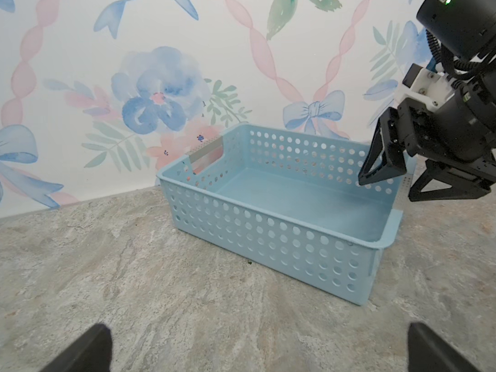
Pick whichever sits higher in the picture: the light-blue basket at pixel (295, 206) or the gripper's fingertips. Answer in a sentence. In the picture, the light-blue basket at pixel (295, 206) appears higher than the gripper's fingertips.
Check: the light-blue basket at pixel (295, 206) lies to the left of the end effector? No.
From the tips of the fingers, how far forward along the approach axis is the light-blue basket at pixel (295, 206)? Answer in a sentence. Depth-wise, along the approach, the light-blue basket at pixel (295, 206) lies in front of the fingers by 32.7 centimeters.
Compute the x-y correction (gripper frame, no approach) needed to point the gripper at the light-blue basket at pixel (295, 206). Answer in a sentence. The in-plane displacement from the gripper axis to the light-blue basket at pixel (295, 206) amounts to 5.3 centimeters to the right and 18.4 centimeters down.
